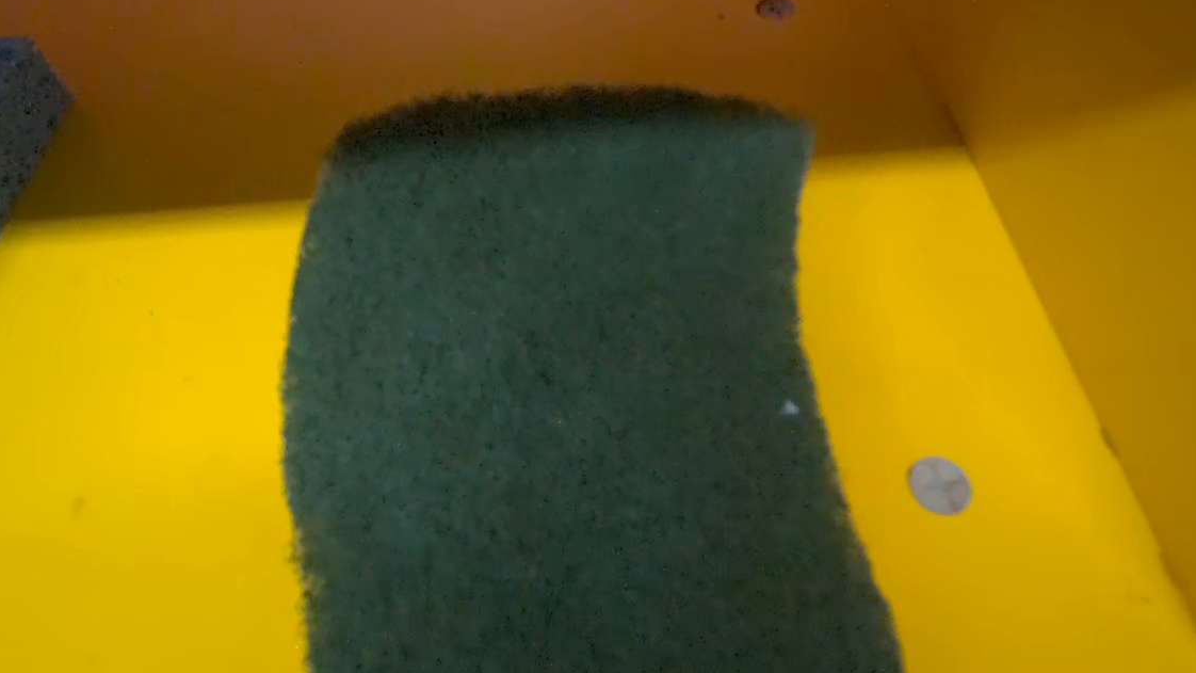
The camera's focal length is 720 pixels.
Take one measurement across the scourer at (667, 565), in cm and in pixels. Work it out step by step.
Actual size ≈ 6.8 cm
Edge pixels: (304, 582), (865, 557)
Apparent size = √((865 - 304)² + (582 - 557)²) = 562 px
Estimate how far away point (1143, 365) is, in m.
0.11
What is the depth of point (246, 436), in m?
0.13
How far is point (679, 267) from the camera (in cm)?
10.8
